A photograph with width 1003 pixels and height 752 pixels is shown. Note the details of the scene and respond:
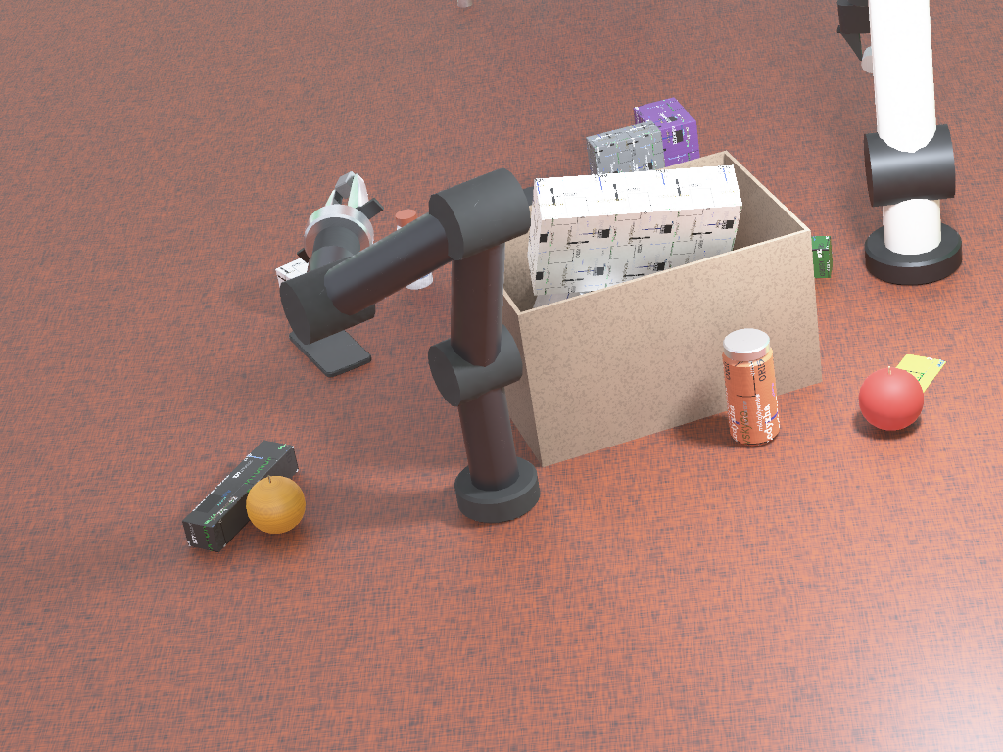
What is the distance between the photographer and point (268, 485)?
101.59 inches

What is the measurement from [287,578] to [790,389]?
68.4 centimetres

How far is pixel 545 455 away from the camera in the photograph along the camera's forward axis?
2.640 m

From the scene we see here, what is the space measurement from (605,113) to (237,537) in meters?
1.185

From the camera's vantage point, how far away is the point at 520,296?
9.257ft

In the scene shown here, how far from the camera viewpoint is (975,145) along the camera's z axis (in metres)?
3.207

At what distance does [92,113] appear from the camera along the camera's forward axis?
379.7 cm

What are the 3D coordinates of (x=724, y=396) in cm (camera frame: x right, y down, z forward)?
(28.0, 2.5, 268.2)

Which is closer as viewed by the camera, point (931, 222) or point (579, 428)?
point (579, 428)

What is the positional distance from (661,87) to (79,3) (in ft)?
4.461

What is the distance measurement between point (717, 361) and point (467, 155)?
2.972 feet

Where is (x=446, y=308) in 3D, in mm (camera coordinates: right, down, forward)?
(-78, -95, 3018)

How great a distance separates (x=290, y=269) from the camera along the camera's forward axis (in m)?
3.044

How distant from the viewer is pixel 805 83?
3.475 metres

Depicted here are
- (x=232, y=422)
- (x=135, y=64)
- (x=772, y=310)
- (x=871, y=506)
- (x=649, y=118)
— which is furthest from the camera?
(x=135, y=64)

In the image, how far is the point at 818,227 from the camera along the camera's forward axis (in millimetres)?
3062

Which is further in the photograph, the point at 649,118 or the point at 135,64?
the point at 135,64
